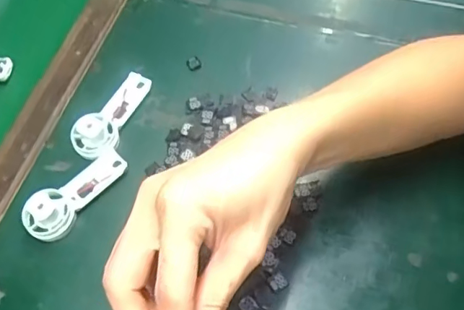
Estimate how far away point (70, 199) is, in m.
0.40
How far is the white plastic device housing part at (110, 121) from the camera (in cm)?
44.6
